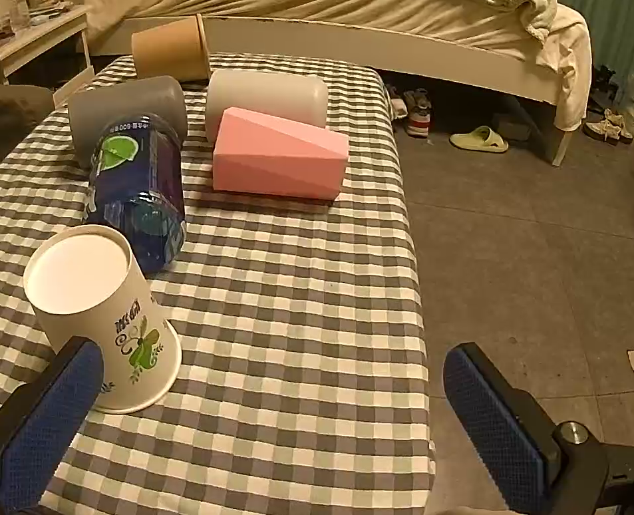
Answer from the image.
<question>Of the two, pixel (168, 156) and pixel (420, 434), which is closest to the camera?</question>
<answer>pixel (420, 434)</answer>
<question>Pixel (425, 241): more than 40 centimetres from the lens or not?</question>
<answer>yes</answer>
<question>Determine whether pixel (412, 49) is positioned at a distance of less than 90 centimetres from the camera.</question>
<answer>no</answer>
